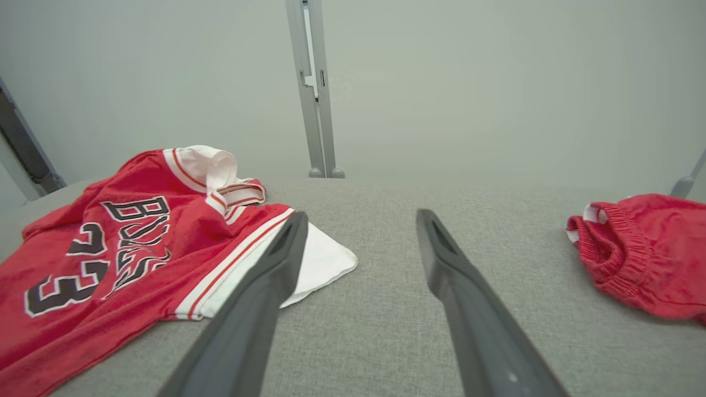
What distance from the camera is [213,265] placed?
26.1 centimetres

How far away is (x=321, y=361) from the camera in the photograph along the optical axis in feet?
0.642

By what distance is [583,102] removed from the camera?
0.626 m

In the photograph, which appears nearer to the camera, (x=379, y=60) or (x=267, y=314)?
(x=267, y=314)

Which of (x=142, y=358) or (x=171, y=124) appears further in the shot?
(x=171, y=124)

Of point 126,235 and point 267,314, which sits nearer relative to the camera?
point 267,314

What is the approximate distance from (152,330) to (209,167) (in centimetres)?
21.8

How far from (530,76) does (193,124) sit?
0.909 meters

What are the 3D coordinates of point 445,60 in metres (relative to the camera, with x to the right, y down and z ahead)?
(0.212, -0.323, 0.631)

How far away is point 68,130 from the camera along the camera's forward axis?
89.8 cm

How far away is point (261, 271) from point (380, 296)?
180 mm

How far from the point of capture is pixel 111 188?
0.315m

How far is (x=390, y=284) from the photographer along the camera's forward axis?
0.814 feet

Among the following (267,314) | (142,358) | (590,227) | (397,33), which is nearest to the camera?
(267,314)

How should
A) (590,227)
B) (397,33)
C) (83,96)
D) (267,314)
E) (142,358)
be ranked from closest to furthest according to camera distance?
(267,314), (142,358), (590,227), (397,33), (83,96)

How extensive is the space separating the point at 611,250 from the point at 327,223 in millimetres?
275

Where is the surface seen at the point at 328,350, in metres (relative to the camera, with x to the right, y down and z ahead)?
(-0.019, 0.112, 0.202)

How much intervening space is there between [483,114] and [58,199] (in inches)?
35.54

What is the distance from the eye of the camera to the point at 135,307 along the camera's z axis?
21.7 centimetres

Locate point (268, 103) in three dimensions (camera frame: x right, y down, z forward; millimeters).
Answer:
(-232, -263, 744)

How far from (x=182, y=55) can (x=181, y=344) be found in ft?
2.558

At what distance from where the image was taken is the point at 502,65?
2.025 feet

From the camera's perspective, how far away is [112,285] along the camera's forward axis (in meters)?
0.247
